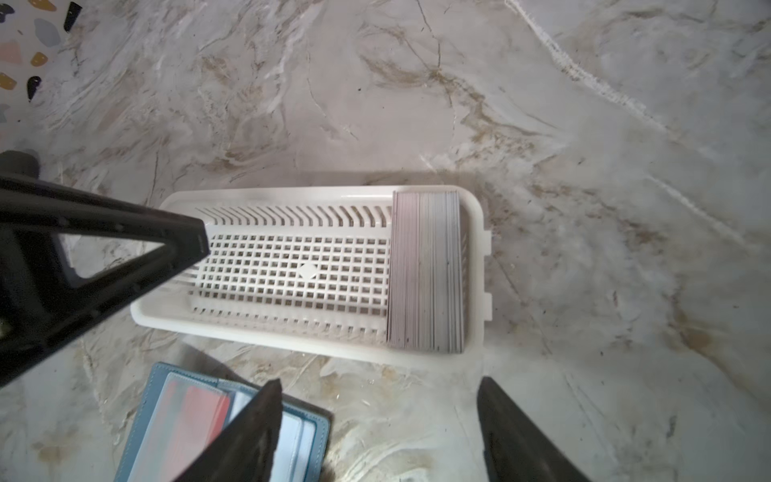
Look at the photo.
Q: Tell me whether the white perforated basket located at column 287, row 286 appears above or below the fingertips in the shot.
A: In the shot, the white perforated basket located at column 287, row 286 is above the fingertips.
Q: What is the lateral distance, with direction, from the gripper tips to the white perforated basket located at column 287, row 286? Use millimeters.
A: 76 millimeters left to line up with the white perforated basket located at column 287, row 286.
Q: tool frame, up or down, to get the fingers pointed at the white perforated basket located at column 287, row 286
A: To aim directly at the white perforated basket located at column 287, row 286, the end effector must shift, in its own frame, down.
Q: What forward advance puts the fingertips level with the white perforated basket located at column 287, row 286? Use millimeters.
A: Around 128 millimeters forward.
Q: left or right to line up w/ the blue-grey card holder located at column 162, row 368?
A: Left, I think.
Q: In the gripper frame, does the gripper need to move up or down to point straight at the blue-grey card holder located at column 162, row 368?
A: To aim directly at the blue-grey card holder located at column 162, row 368, the end effector must shift, in its own frame, down.
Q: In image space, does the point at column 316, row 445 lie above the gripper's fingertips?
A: No.
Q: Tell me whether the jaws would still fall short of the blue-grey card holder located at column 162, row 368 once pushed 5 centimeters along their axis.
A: Yes
